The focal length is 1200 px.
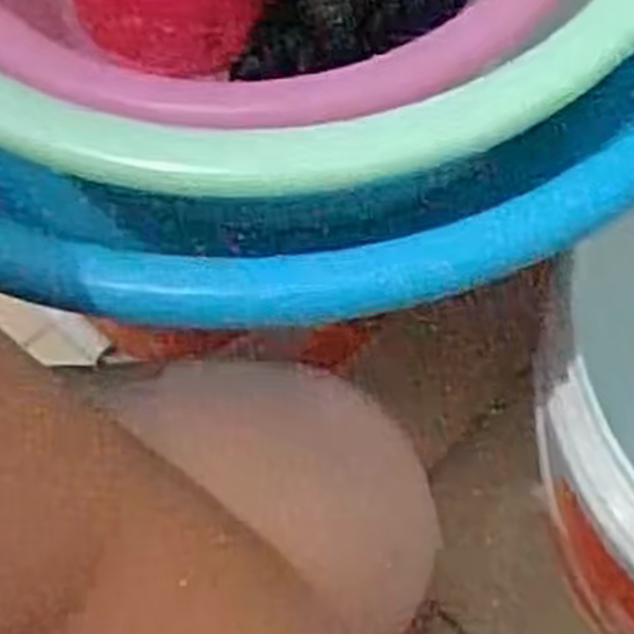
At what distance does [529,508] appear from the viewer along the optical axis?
0.843 meters

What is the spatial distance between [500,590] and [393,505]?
0.456 meters

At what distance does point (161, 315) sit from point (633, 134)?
0.173 metres

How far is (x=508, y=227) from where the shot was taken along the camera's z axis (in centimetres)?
40.4

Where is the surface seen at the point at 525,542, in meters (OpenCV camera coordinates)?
(0.145, 0.156, 0.845)

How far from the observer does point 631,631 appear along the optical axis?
0.820 metres

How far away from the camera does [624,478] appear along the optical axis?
55.4 centimetres

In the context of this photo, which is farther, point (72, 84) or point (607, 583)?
point (607, 583)

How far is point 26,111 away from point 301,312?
0.112 meters

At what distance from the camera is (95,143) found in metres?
0.398

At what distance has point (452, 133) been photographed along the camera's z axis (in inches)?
15.74

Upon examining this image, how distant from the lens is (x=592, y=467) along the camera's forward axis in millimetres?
560

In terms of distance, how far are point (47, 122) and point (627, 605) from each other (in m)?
0.577

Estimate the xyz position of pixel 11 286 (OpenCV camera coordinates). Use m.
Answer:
(-0.099, -0.011, 0.405)

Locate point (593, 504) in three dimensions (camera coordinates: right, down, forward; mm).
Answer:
(129, 87, 561)

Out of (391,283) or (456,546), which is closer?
(391,283)

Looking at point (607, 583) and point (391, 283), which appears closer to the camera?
point (391, 283)

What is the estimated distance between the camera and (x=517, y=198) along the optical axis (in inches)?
15.86

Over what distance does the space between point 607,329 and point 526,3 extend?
0.406 m

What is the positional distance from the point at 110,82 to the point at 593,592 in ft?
1.835

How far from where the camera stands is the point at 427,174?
400mm
